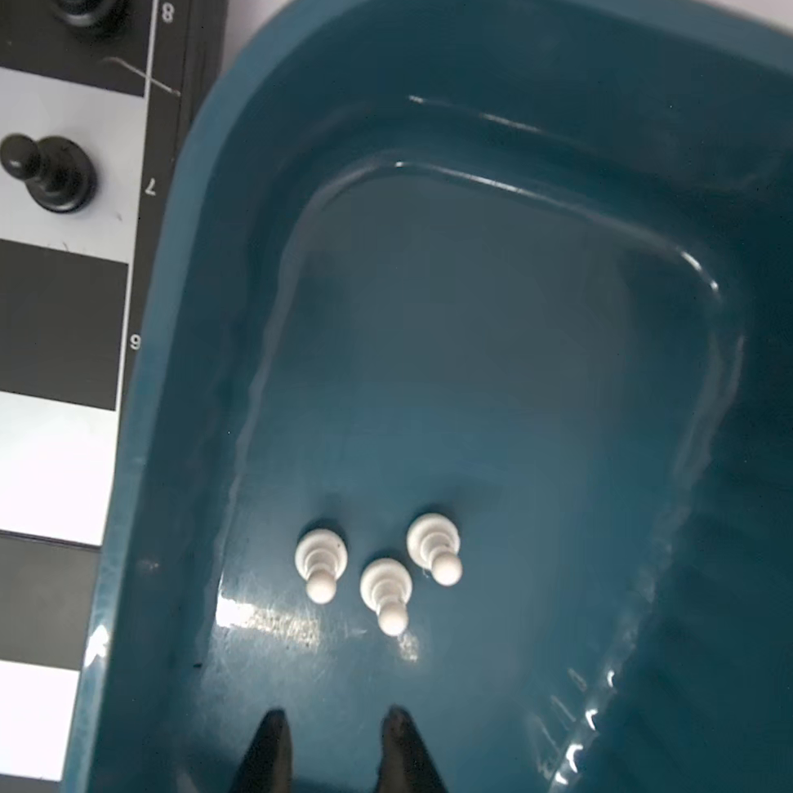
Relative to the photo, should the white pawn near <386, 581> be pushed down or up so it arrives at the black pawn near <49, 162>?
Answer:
Up.
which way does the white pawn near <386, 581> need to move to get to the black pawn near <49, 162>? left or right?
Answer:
Left.
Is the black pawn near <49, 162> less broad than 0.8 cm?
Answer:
No.
